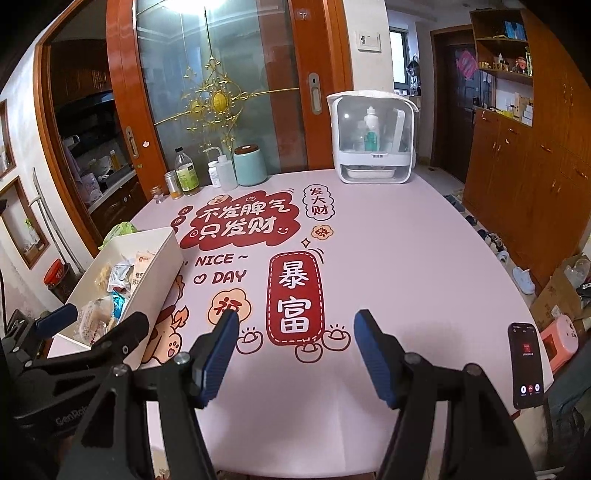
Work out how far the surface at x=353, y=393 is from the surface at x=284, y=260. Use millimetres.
284
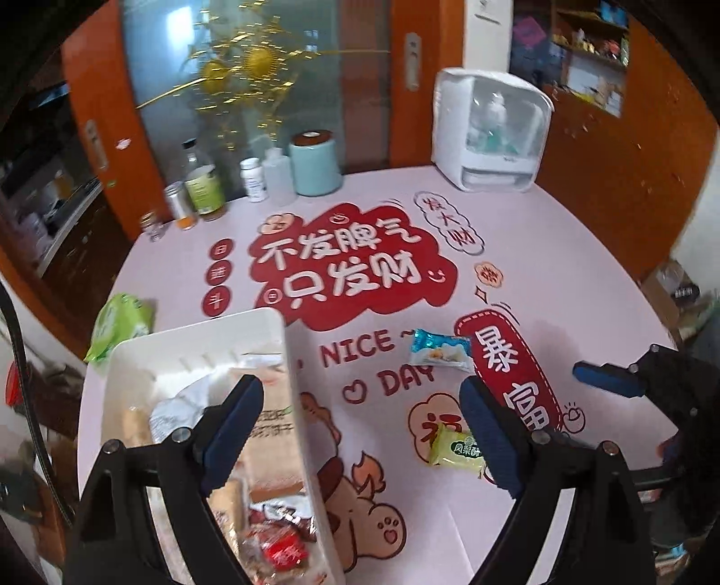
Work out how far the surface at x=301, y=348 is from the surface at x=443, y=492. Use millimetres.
243
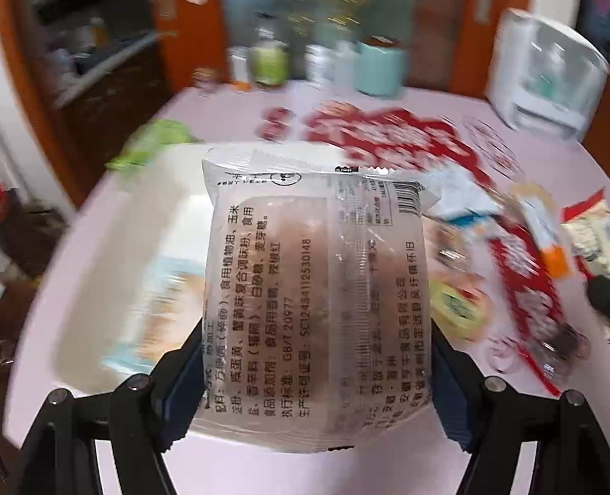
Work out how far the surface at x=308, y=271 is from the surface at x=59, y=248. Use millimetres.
1556
